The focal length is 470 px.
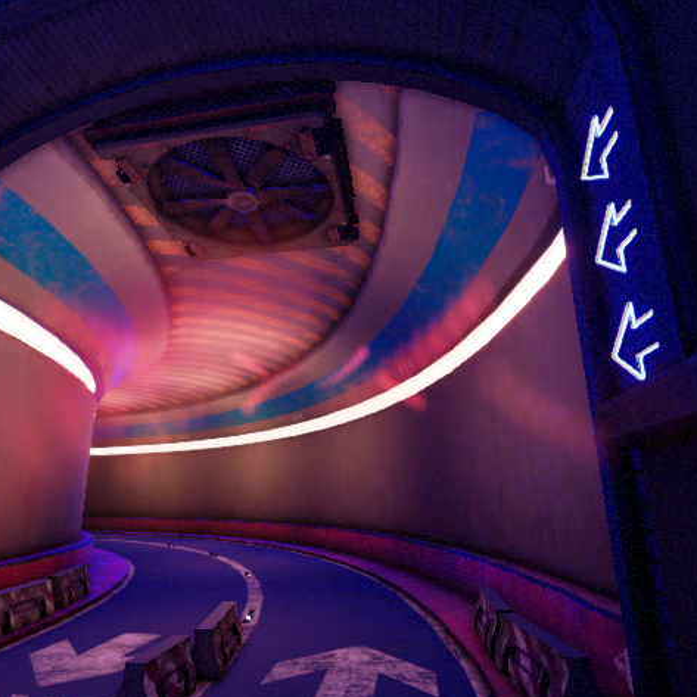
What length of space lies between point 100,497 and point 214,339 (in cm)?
3093

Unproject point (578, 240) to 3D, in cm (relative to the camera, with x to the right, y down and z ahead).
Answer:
(344, -159, 753)

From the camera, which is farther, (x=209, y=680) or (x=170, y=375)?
(x=170, y=375)

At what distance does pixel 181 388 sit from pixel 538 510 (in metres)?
32.2

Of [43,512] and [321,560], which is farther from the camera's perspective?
[321,560]

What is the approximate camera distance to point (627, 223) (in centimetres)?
637

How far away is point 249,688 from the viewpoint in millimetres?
7446

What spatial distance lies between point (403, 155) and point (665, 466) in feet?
29.9

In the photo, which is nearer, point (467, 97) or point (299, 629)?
point (467, 97)

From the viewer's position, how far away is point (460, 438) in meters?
17.1

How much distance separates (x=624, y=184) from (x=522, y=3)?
3164 mm

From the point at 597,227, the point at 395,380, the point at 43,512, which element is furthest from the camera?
the point at 395,380

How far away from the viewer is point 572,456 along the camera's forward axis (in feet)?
32.2

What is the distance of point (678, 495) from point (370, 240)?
43.1ft

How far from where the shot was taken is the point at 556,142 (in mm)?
8100

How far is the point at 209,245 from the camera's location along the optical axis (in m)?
15.0

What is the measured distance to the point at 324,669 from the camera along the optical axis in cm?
840

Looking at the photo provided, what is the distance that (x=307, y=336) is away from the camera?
2609 centimetres

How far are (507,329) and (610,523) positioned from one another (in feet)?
24.3

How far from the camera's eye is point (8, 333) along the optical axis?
12946 mm

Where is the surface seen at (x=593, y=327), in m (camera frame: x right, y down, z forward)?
(3.48, -0.26, 7.10)

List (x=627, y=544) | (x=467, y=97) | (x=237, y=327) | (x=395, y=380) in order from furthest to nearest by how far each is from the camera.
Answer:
(x=237, y=327)
(x=395, y=380)
(x=467, y=97)
(x=627, y=544)

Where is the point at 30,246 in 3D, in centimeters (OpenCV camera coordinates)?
(-890, -280, 1269)
